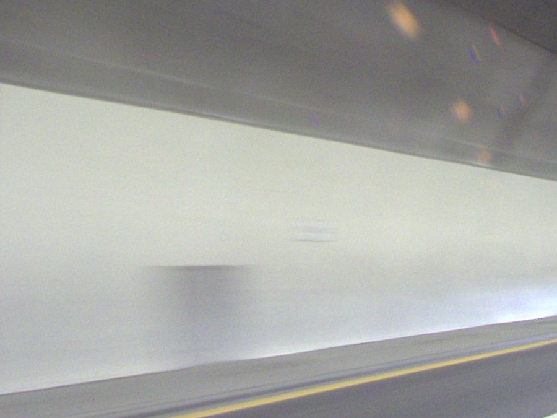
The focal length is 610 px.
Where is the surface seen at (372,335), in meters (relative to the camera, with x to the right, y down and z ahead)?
(1.48, 1.94, 9.74)

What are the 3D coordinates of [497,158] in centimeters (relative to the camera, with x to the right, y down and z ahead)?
(423, -94, 1229)

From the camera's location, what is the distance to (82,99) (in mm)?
6535

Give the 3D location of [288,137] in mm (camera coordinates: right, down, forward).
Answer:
(122, -952, 8638)

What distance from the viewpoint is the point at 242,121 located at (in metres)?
8.01

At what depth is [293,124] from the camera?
8578 millimetres

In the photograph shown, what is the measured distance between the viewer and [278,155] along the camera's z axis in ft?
28.2

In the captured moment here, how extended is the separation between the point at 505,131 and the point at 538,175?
2089 millimetres

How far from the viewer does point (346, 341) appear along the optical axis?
30.6ft

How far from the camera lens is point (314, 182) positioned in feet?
30.1

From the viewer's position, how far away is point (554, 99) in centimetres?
1250

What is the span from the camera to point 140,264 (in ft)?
23.7

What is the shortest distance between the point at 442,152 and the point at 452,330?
3044 mm

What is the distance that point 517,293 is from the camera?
43.3 ft
